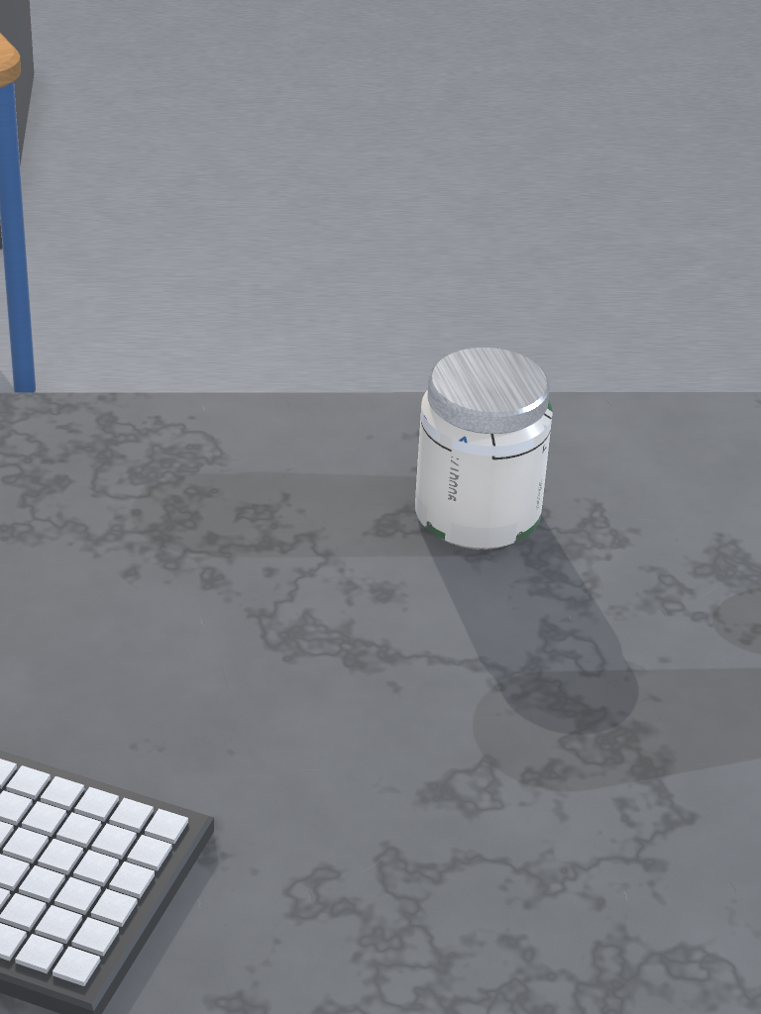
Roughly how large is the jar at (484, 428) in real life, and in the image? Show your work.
Real size ≈ 11.7 cm
Opposite edges: (471, 547), (493, 348)
Size in pixels = √((493 − 471)² + (547 − 348)²) = 200 px
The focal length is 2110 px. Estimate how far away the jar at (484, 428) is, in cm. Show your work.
Distance from the camera = focal length × real size ÷ size in pixels = 2110 × 11.7 ÷ 200 = 123.4 cm
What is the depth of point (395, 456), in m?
1.31
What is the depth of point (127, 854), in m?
1.02
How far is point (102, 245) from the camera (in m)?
2.99
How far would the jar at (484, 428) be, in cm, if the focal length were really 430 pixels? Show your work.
Distance from the camera = focal length × real size ÷ size in pixels = 430 × 11.7 ÷ 200 = 25.2 cm
